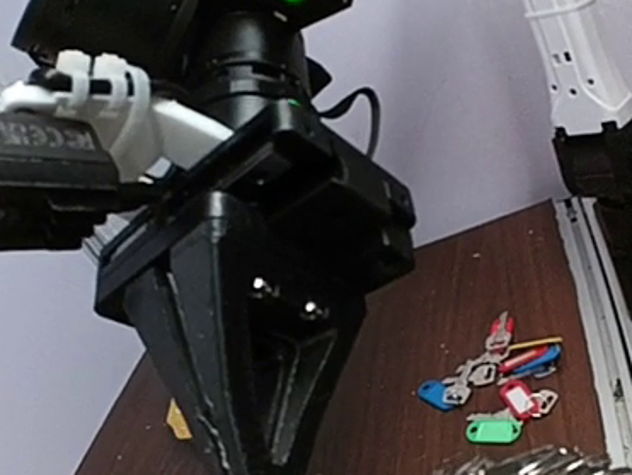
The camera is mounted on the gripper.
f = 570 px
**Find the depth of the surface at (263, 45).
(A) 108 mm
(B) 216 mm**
B

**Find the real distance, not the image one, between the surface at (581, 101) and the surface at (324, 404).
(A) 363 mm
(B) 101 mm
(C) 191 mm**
A

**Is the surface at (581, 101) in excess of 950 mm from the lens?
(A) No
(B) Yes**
A

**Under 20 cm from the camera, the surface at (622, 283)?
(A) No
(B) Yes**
A

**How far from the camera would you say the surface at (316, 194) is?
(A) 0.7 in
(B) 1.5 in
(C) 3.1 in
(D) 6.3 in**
D

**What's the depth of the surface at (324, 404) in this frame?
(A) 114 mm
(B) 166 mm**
B

